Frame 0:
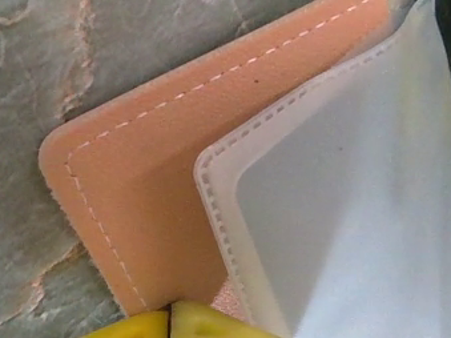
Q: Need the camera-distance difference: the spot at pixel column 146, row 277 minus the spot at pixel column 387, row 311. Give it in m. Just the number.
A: -0.03
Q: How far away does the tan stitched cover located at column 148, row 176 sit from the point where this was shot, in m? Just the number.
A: 0.08
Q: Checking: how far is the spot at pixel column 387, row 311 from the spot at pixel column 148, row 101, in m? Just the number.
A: 0.07
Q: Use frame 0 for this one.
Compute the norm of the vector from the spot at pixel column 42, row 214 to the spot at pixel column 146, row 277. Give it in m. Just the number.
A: 0.02
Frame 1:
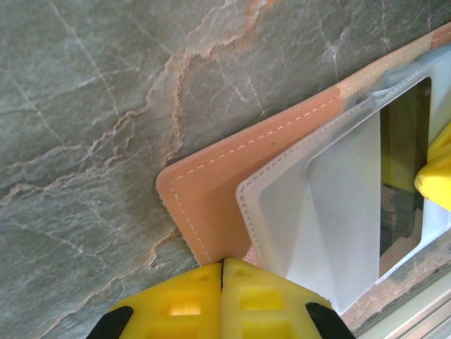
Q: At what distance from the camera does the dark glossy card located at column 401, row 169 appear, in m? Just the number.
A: 0.11
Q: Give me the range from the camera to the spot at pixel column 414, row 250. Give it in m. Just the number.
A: 0.13
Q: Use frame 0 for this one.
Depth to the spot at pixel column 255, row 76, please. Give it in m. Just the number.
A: 0.08
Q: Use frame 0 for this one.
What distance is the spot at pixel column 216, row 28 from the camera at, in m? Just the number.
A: 0.08
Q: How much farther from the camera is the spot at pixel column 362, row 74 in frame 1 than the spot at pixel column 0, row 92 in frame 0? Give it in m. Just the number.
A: 0.02
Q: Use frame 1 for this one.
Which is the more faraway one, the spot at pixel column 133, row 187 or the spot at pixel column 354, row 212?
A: spot at pixel column 354, row 212
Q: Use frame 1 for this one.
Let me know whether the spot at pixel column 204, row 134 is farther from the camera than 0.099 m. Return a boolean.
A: False
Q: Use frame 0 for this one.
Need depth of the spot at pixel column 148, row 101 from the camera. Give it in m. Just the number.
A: 0.07
